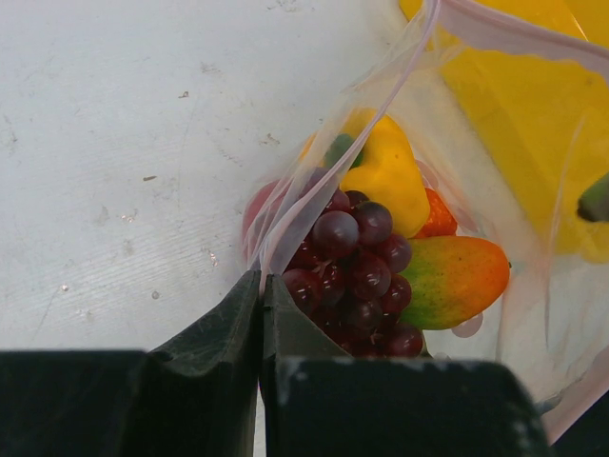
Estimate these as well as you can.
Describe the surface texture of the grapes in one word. Smooth
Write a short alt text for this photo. A dark gripper reaches toward a clear plastic bag of colorful fruit and vegetables on a scuffed white surface.
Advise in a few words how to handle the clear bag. Grip its edge gently, avoiding tears.
From the camera, how far is the yellow bell pepper at (392, 170), in m? Approximately 0.227 meters.
